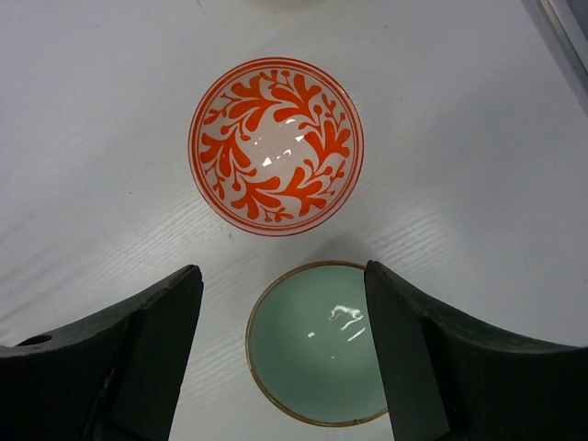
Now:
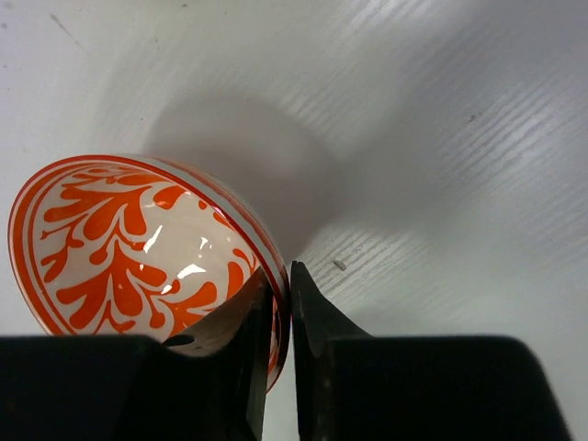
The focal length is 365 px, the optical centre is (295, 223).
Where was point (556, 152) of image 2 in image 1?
[435, 120]
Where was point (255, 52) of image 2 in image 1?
[305, 41]
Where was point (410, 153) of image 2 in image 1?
[370, 108]
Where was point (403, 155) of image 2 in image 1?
[367, 108]
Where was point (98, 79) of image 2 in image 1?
[210, 31]
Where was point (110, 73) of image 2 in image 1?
[219, 30]
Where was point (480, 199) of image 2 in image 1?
[401, 139]
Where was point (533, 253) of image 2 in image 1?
[423, 173]
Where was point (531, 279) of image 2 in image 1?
[421, 189]
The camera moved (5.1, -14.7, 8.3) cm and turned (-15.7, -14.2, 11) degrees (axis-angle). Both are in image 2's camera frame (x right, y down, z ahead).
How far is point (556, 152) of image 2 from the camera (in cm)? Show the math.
Same point in image 1: (435, 120)
Lens distortion: small
Corrected for the turn = (435, 120) rotated by (15.7, 14.2, -11) degrees = (543, -72)
Parallax in y = -72 - 152 = -224 px
Pixels from centre = -72 - 223 = -295 px
Depth = (focal length * move down - pixels from centre * move ahead) / parallax = (365 * (-14.7) - (-295) * 8.3) / (-224) = (-5365.5 - (-2448.5)) / (-224) = -2917 / (-224) = 13.0 cm
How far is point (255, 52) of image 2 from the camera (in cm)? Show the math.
Same point in image 1: (305, 41)
Lens distortion: small
Corrected for the turn = (305, 41) rotated by (15.7, 14.2, -11) degrees = (355, -124)
Parallax in y = -124 - 52 = -176 px
Pixels from centre = -124 - 223 = -347 px
Depth = (focal length * move down - pixels from centre * move ahead) / parallax = (365 * (-14.7) - (-347) * 8.3) / (-176) = (-5365.5 - (-2880.1)) / (-176) = -2485.4 / (-176) = 14.1 cm
